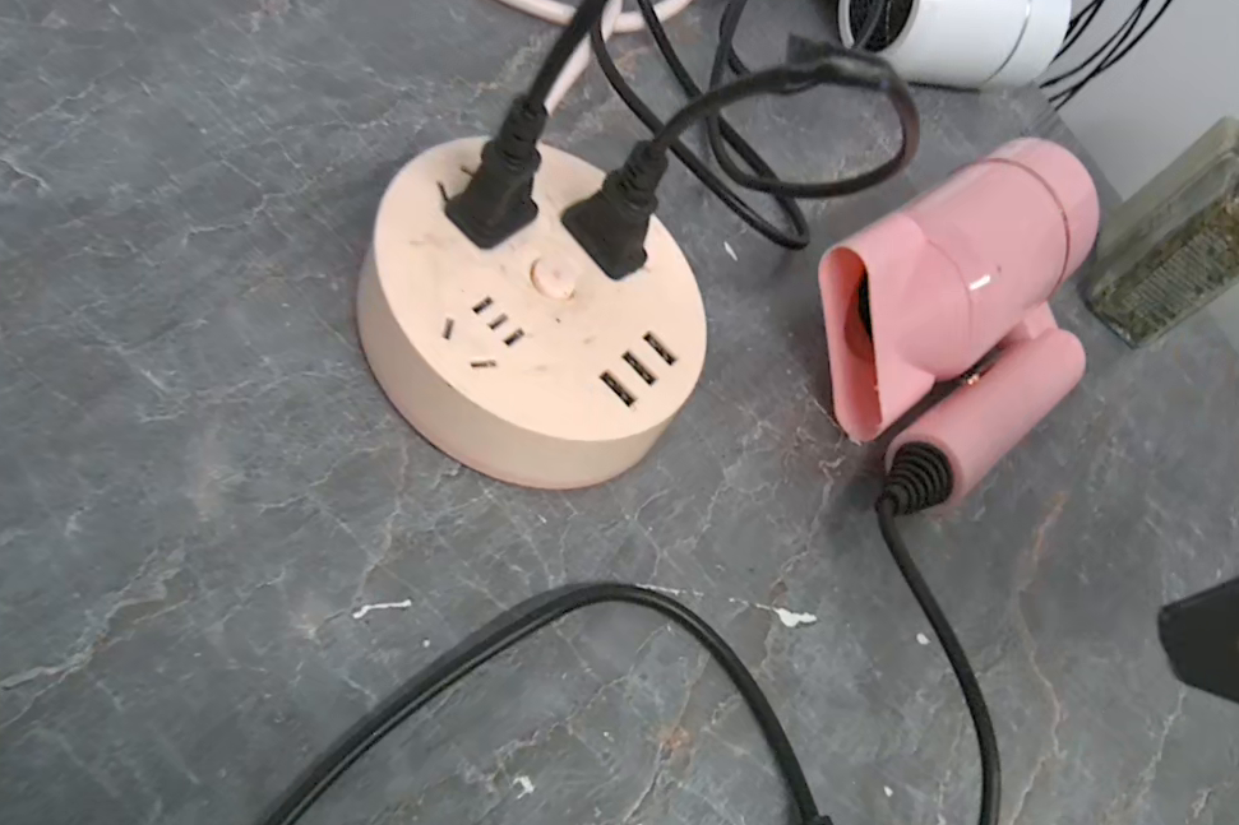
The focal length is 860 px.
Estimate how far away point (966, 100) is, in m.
0.504
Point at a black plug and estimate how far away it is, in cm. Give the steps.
Pixel: (489, 205)
Opposite edges: (469, 239), (543, 131)
Span in pixels = sqrt((543 - 469)**2 + (239 - 131)**2) = 131 px
Actual span ~ 3.7 cm
Depth = focal length * actual span / span in pixels = 860 * 3.7 / 131 = 24.3 cm
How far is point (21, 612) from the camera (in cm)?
19.4
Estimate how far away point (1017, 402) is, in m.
0.345
